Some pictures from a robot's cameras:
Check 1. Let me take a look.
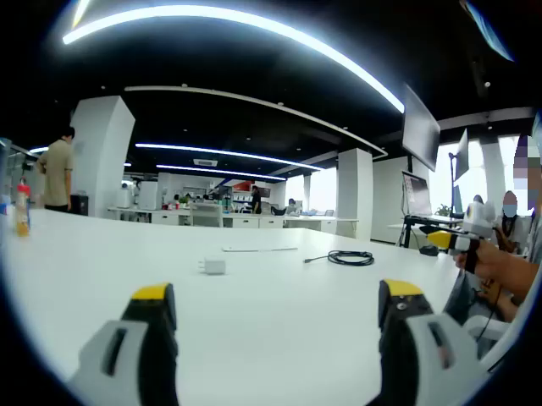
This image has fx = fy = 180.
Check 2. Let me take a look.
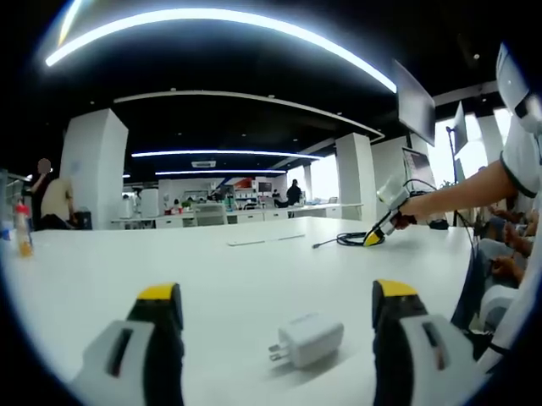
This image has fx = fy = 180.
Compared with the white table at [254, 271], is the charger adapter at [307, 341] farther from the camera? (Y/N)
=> N
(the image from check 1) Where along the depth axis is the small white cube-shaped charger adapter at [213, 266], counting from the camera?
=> about 36.9cm
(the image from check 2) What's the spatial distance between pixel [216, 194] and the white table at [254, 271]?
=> about 599.1cm
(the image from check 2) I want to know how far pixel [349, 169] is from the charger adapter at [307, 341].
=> about 483.3cm
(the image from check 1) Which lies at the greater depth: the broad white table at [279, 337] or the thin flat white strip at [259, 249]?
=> the thin flat white strip
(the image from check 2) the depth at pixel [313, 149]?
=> about 559.6cm
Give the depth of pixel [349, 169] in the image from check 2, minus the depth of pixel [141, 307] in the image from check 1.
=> 434.1cm
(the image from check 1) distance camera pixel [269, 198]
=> about 634.3cm
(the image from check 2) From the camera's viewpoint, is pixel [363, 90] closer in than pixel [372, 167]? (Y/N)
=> Y
